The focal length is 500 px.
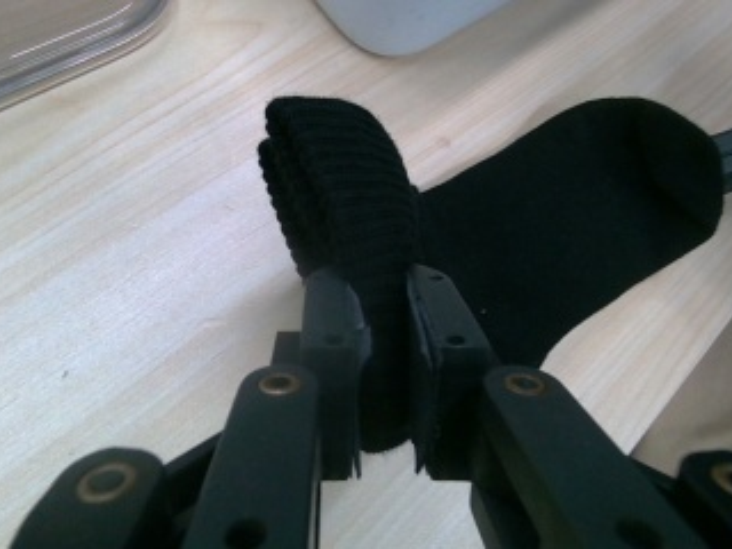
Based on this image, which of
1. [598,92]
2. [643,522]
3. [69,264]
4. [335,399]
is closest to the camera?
[643,522]

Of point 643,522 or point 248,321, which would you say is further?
point 248,321

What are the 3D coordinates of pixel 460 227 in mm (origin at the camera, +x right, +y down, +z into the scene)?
(39, -19, 210)

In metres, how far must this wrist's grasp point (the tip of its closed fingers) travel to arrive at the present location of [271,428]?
0.055

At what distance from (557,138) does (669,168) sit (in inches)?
1.92

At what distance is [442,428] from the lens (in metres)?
0.079

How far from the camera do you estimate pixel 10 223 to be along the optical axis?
0.157 m

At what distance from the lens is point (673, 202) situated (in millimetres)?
230

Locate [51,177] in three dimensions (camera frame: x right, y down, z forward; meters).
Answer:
(-0.110, -0.034, 0.165)

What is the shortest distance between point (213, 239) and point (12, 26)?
108mm

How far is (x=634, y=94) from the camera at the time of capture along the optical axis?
0.895ft

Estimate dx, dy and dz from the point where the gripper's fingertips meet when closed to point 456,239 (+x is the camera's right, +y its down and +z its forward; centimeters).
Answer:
(3.6, -2.2, 9.4)

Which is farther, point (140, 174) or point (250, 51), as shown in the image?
point (250, 51)

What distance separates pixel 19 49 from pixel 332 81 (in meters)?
0.120

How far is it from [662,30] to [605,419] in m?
0.225

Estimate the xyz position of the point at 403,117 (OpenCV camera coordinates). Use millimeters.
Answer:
(16, -69, 220)

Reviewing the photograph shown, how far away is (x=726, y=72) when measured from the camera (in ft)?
0.998

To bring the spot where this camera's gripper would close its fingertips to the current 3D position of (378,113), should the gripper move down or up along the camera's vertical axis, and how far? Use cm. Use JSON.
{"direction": "up", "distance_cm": 7.8}

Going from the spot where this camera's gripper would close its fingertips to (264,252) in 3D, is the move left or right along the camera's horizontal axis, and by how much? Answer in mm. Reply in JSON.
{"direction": "left", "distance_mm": 39}

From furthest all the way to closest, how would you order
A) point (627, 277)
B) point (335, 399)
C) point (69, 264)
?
1. point (627, 277)
2. point (69, 264)
3. point (335, 399)

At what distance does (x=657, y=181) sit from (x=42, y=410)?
0.259m

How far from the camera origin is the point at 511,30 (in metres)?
0.255

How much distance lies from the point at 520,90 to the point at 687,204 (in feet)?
0.296

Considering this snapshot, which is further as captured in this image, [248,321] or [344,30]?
[344,30]

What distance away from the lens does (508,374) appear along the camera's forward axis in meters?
0.075

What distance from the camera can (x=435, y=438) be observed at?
80mm

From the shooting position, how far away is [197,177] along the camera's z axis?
18.3 centimetres
